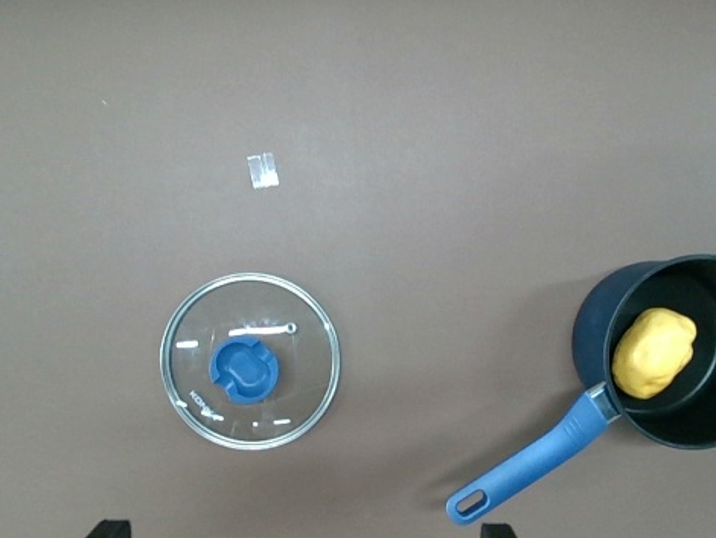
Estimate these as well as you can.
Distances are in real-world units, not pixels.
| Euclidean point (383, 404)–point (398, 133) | 26 cm |
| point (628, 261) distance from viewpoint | 59 cm |
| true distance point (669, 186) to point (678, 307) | 12 cm |
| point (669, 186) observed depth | 59 cm |
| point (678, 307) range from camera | 58 cm |
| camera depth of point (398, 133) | 57 cm |
